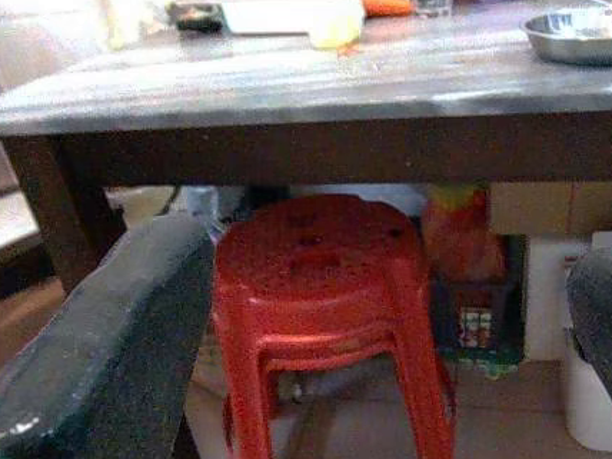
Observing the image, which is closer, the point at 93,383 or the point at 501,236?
the point at 93,383

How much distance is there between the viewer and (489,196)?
3.406ft

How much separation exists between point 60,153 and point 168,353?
670 mm

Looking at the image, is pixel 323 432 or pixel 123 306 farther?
pixel 323 432

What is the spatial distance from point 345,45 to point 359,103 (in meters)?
0.257

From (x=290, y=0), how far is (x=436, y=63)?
32.0cm

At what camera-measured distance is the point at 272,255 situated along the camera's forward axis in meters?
0.818

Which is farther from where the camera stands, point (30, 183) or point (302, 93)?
point (30, 183)

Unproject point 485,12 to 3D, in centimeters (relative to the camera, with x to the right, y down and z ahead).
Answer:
(26.1, -31.6, 82.1)

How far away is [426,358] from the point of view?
80.4cm

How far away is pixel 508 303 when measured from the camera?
118.6cm

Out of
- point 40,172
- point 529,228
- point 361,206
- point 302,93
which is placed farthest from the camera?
point 529,228

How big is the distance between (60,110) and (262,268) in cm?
31.0

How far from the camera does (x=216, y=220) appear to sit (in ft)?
3.503

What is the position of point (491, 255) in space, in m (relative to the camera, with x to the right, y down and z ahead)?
(0.367, 0.051, 1.128)

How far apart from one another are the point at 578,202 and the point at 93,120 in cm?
79.9

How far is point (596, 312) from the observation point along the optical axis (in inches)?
3.64

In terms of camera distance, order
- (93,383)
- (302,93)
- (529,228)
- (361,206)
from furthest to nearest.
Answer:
(529,228), (361,206), (302,93), (93,383)

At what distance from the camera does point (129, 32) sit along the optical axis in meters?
1.254

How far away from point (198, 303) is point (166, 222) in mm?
14

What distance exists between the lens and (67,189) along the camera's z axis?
713 millimetres

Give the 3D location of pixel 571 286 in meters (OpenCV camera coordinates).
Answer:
(0.048, 0.010, 0.102)

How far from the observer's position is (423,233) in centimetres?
117.4
